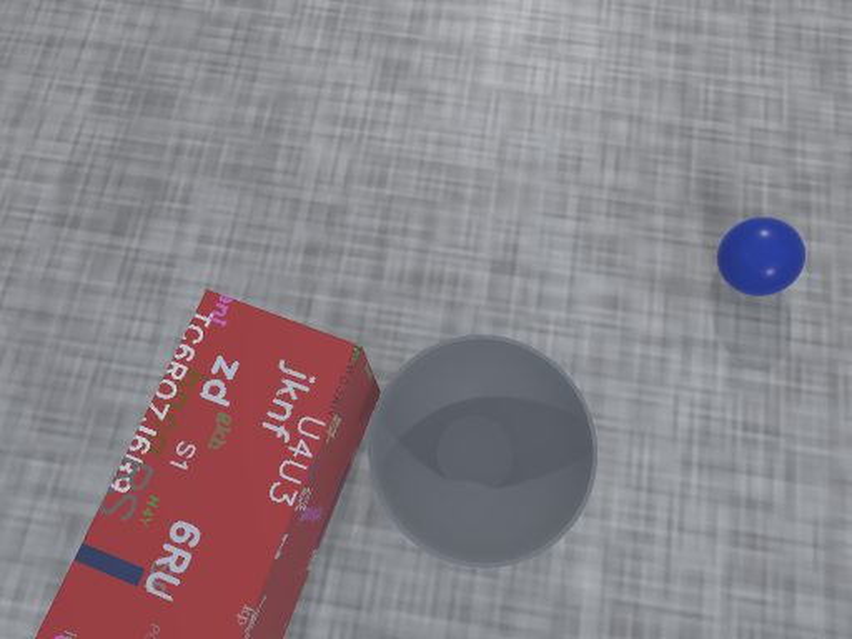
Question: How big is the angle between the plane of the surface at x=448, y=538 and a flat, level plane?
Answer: Approximately 62°.

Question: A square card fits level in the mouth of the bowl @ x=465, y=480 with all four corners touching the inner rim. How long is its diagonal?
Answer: Approximately 10.0 cm.

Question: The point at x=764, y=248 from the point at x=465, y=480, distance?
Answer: Approximately 19.4 cm.

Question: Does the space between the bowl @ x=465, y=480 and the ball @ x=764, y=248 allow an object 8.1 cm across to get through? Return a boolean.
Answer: True

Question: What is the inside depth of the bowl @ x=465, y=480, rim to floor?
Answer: Approximately 4.9 cm.

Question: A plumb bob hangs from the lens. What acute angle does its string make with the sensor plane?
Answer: Approximately 74°.

